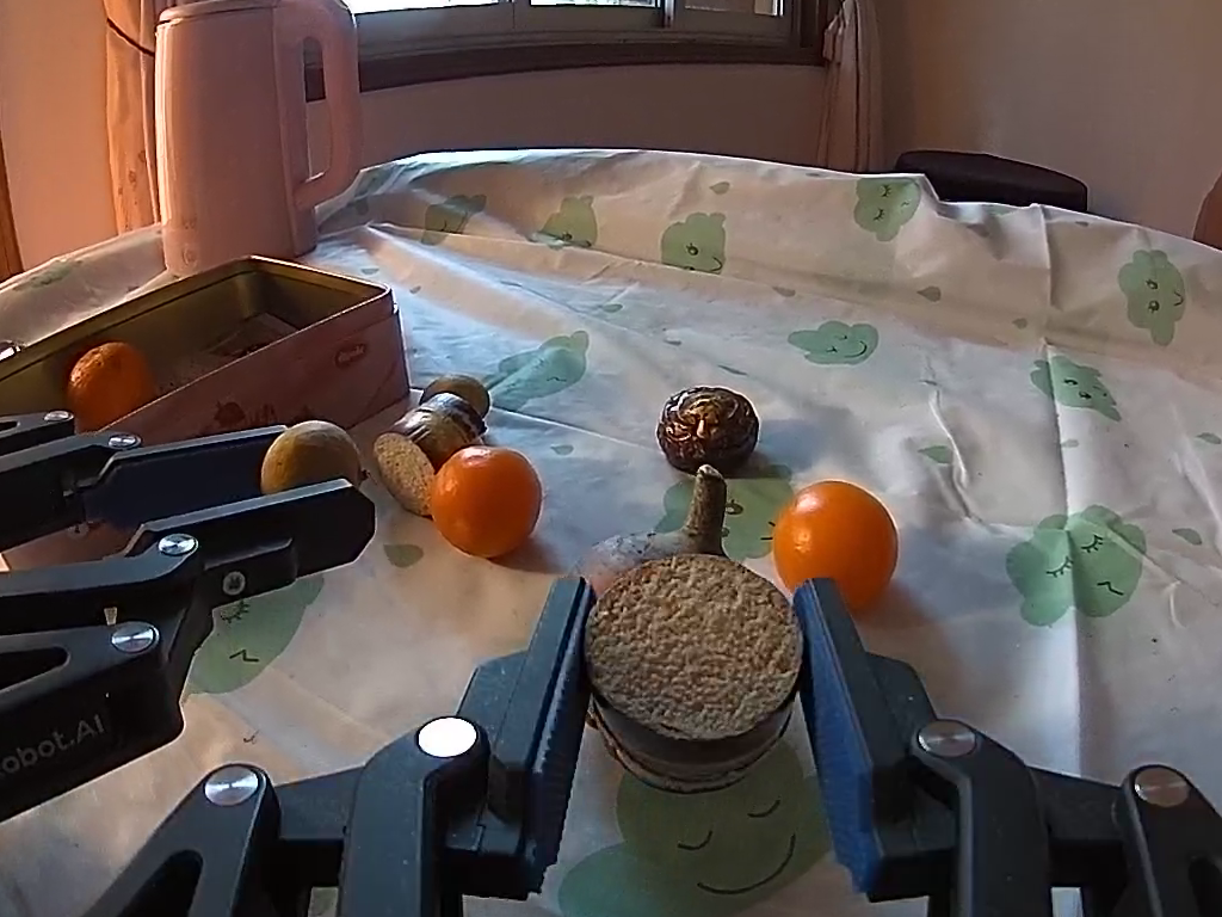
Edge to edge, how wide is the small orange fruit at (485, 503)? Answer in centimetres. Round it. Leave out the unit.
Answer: 3
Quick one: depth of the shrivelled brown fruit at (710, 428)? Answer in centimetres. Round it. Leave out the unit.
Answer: 26
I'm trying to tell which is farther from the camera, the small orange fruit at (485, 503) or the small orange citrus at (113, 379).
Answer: small orange citrus
